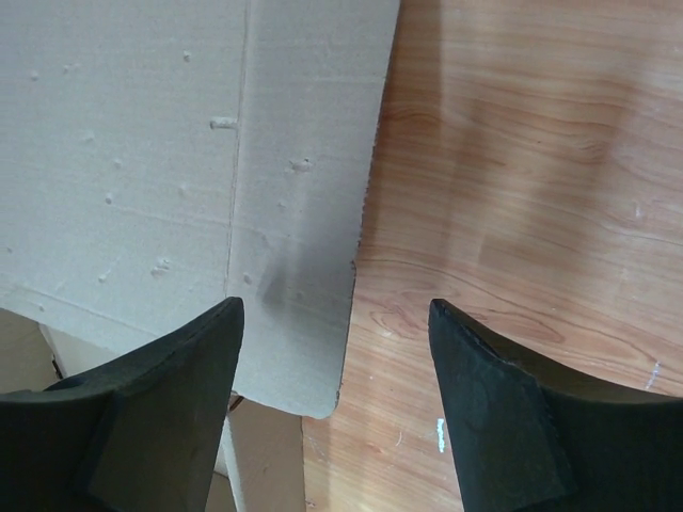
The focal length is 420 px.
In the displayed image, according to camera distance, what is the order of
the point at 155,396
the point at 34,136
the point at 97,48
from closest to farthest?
the point at 155,396 < the point at 97,48 < the point at 34,136

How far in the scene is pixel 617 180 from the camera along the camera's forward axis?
0.133 metres

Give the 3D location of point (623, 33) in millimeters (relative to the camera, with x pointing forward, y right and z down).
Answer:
(116, 81, -62)

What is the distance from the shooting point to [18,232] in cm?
21.8

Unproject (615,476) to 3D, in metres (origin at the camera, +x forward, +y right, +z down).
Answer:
(0.052, 0.035, 0.028)

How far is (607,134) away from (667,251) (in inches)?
1.77

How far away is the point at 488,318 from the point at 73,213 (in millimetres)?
198

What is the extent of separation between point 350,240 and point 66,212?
15.1 cm

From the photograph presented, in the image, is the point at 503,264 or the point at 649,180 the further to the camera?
the point at 503,264

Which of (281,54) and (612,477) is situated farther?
(281,54)

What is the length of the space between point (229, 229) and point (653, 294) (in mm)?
154

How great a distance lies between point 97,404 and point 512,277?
0.479ft

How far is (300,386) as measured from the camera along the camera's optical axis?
0.152m

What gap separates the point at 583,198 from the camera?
0.140 metres

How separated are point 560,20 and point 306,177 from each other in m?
0.089

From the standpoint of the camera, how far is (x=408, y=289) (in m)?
0.186

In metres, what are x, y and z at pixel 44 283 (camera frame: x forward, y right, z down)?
(0.215, -0.154, 0.016)

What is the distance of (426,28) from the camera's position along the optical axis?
0.446 feet

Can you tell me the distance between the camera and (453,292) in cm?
17.7

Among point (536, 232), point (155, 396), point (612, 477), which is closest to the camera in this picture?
point (612, 477)

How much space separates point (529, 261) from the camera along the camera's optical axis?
15.7cm

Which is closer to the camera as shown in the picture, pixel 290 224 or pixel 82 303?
pixel 290 224

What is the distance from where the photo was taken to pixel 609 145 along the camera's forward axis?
0.130 metres
